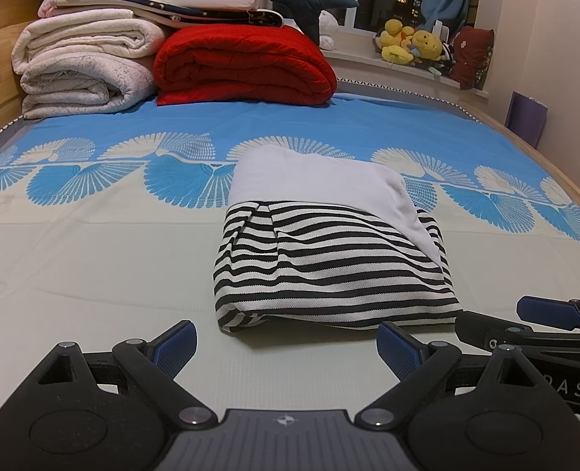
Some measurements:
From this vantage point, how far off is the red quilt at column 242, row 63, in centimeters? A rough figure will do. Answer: It's 81 cm away.
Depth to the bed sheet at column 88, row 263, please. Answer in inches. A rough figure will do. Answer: Maybe 14 in.
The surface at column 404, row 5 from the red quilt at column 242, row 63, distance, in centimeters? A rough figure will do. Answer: roughly 172 cm
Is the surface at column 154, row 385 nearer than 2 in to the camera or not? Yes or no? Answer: no
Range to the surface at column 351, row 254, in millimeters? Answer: I'd say 299 mm.
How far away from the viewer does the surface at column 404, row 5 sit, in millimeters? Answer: Maybe 1653 mm.
